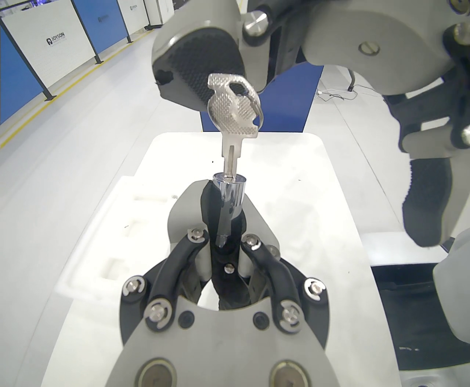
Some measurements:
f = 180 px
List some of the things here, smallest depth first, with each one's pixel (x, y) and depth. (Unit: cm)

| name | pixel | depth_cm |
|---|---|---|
| white foam tray | [127, 236] | 38.6 |
| blue partition panel | [286, 102] | 59.0 |
| blue partition panel | [102, 19] | 315.2 |
| white partition panel | [134, 14] | 387.5 |
| white partition panel | [159, 11] | 415.5 |

